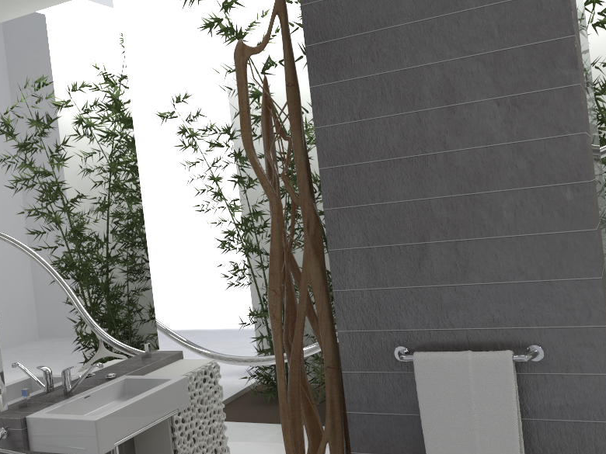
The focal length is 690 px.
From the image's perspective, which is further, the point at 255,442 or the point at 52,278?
the point at 255,442

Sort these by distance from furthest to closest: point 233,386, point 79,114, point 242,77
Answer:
1. point 233,386
2. point 79,114
3. point 242,77

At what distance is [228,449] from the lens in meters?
3.86

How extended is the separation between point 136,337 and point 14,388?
862mm

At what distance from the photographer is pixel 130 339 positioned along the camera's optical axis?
3.77 m

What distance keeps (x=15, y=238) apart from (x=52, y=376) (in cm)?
68

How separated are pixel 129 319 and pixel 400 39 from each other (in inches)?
93.0

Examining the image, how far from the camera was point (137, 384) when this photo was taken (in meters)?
3.42

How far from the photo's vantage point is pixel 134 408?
2985mm

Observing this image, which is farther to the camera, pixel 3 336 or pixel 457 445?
pixel 3 336

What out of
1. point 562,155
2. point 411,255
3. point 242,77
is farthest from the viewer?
point 242,77

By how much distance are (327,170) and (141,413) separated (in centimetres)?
150

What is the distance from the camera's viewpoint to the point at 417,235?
6.95ft

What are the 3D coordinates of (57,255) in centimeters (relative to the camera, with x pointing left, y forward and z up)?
(120, 334, -14)

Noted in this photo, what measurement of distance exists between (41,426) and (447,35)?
2247 mm

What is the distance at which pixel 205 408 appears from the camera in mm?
3689

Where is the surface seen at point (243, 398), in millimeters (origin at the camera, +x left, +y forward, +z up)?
(576, 6687, -1659)

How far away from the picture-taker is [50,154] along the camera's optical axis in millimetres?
3349

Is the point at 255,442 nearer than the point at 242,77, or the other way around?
the point at 242,77

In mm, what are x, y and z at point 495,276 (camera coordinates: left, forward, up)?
(-560, 2032, -145)

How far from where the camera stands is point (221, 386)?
12.6 feet

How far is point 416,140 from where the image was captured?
6.88 feet

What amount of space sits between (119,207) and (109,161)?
261mm
